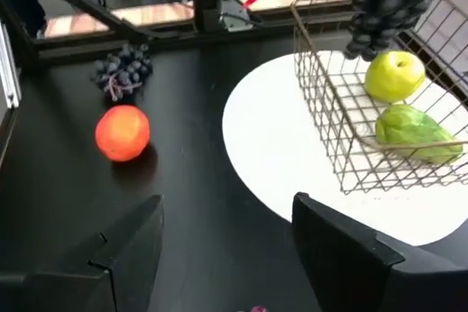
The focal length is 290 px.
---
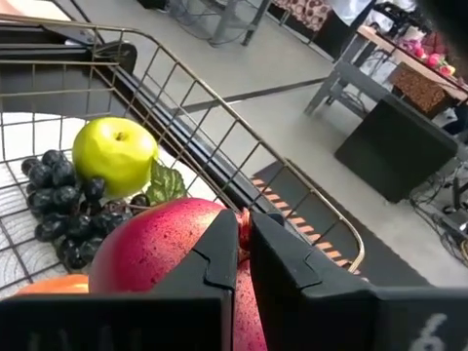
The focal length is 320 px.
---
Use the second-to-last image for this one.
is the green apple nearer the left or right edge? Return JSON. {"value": "right"}
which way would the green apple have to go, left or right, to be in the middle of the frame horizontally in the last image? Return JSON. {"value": "right"}
